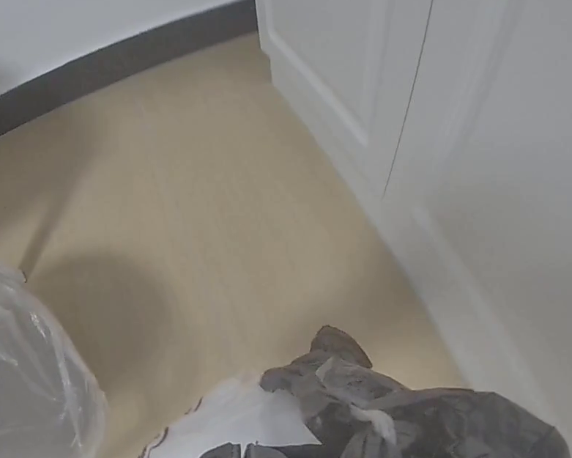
1. how far is point <62, 17> from point <477, 352> in real life
906 millimeters
2. how far is point <97, 115> from point <46, 297> in real life
424 millimeters
3. how far is point <553, 132> from point <305, 89> in real life
422 millimeters
4. For this photo, is point <46, 297> or point <97, 115> closer to the camera?
Point <46, 297>
5. How far off is point <179, 61> from whoever took this picture?
835 millimeters
6. From the camera, how far is point <477, 352>?
386 millimeters
